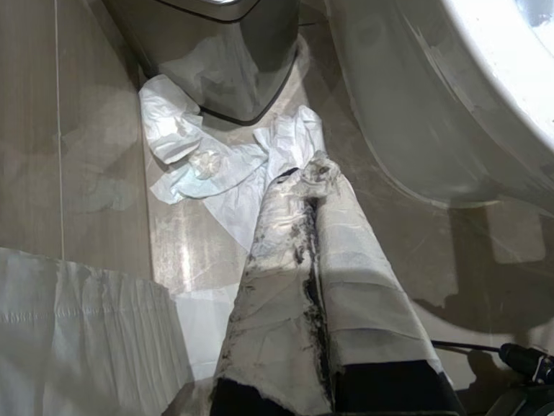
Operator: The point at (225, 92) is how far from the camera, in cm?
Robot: Approximately 61.4 cm.
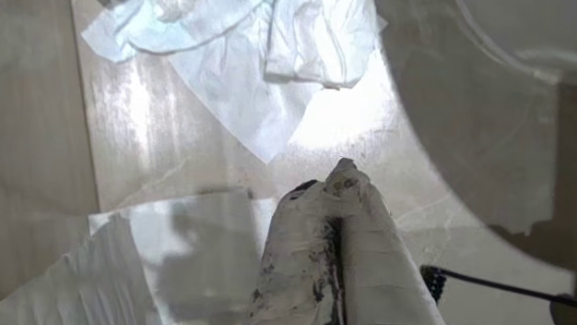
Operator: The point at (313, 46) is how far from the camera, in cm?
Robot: Approximately 54.7 cm.
